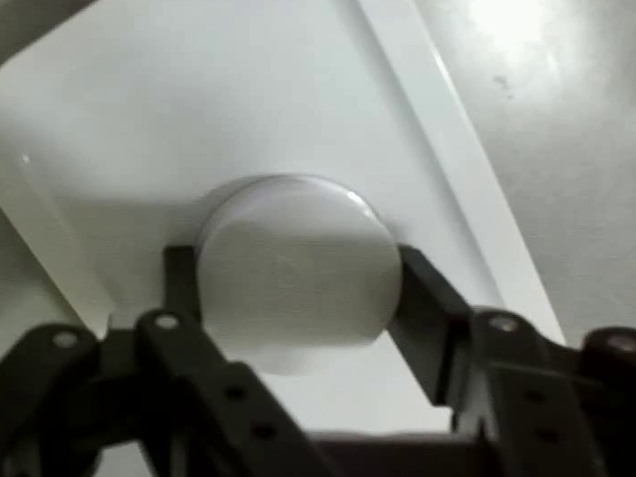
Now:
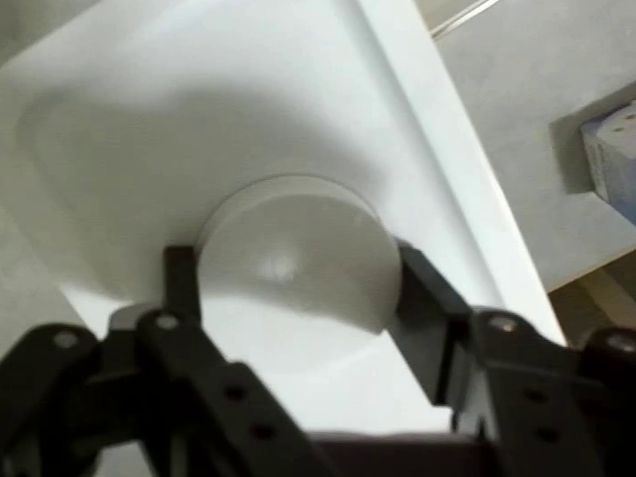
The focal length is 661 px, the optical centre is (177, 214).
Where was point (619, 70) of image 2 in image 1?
out of view
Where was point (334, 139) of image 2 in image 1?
moved
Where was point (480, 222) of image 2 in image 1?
moved
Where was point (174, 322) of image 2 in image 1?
on the gripper
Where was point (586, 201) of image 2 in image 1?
out of view
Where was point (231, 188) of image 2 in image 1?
moved
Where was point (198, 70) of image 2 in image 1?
moved
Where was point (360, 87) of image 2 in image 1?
moved
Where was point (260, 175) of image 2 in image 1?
moved
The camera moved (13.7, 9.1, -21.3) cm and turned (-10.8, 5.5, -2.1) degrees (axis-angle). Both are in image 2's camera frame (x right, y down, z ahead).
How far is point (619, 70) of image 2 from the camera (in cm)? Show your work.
In image 1: out of view, so can't triangulate
Depth ≈ 47.3 cm
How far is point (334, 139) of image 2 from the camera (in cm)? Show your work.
In image 1: it moved, so can't triangulate
Depth ≈ 15.9 cm
